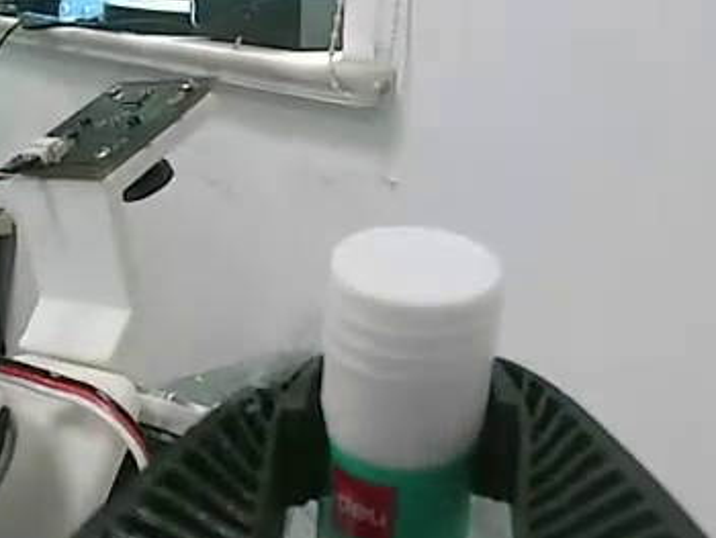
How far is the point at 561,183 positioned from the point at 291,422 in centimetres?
49.6

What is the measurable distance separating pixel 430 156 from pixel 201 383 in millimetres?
274

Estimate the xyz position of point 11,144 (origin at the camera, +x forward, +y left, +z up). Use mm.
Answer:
(1270, 455, 167)

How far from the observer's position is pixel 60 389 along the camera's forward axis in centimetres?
20.3

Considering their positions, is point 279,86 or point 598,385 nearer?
point 598,385

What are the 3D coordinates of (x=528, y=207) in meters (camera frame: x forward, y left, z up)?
(0.610, -0.114, 0.041)

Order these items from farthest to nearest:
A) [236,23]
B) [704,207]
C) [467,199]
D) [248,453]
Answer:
[236,23]
[467,199]
[704,207]
[248,453]

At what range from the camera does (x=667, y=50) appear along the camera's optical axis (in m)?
0.514

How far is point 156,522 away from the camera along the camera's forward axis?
96 mm

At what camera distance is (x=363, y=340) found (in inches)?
4.40

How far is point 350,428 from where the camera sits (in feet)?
0.383

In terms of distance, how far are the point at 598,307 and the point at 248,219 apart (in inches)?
15.49

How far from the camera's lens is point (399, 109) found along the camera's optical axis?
0.694 meters

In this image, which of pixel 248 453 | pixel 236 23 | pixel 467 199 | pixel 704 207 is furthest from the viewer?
pixel 236 23

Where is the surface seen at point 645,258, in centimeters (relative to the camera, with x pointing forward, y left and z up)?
(54.5, -17.4, 0.6)

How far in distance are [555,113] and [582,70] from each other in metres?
0.034

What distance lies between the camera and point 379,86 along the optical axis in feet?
2.288

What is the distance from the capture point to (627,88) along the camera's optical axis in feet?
1.769

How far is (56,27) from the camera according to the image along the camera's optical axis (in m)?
1.069

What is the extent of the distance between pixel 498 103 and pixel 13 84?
2.734ft

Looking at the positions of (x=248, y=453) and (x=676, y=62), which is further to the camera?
(x=676, y=62)

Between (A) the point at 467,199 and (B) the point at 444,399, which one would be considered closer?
(B) the point at 444,399
